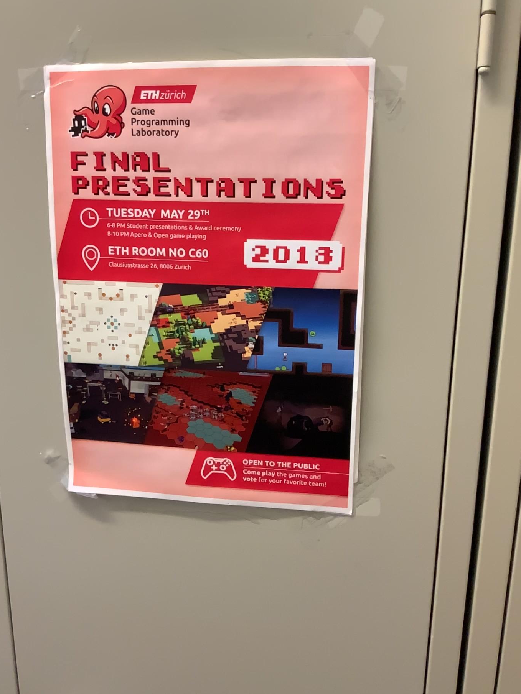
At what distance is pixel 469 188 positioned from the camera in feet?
1.73

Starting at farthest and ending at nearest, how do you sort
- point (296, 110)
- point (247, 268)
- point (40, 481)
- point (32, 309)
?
point (40, 481) > point (32, 309) > point (247, 268) > point (296, 110)

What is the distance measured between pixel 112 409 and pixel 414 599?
36 centimetres

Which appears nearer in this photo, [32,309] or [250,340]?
[250,340]

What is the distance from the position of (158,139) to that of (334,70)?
0.54 feet

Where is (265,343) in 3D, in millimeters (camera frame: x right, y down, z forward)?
(4, -3, 583)

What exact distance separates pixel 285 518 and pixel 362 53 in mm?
445

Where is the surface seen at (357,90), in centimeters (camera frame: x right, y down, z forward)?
(8, -22, 52)

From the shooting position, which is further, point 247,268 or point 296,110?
point 247,268

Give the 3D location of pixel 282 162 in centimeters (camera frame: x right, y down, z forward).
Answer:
(2, -16, 54)

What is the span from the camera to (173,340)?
595mm

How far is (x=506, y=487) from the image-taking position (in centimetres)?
59

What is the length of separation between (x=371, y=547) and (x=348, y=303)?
25 centimetres

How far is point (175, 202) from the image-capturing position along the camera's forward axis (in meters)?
0.56

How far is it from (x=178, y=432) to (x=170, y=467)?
4 centimetres

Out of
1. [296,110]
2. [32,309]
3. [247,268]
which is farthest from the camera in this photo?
[32,309]

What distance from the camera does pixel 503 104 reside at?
504 mm

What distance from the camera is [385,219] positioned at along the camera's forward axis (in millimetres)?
546

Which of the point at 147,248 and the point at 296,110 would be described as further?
the point at 147,248

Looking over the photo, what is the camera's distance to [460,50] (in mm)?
501

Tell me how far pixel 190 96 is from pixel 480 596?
1.82 feet

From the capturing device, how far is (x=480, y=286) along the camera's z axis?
21.5 inches

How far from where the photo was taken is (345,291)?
563mm
